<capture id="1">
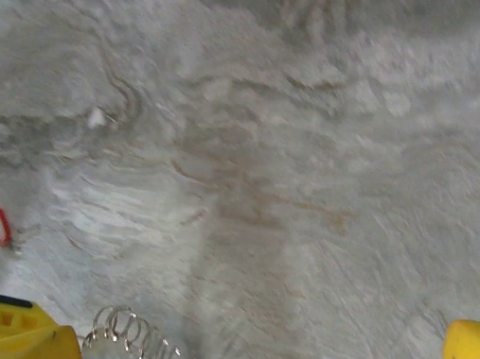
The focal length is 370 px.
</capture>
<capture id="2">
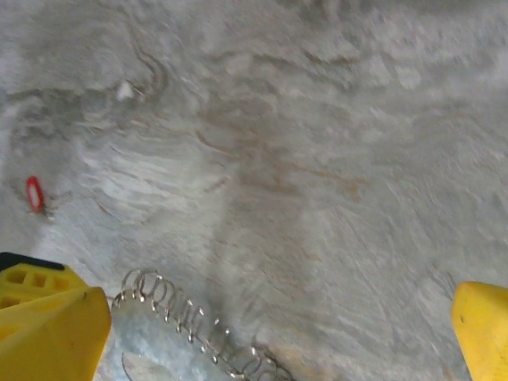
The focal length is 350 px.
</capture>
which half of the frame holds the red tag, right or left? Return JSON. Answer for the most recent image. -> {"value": "left"}
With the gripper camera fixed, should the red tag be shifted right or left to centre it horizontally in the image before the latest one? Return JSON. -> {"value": "right"}
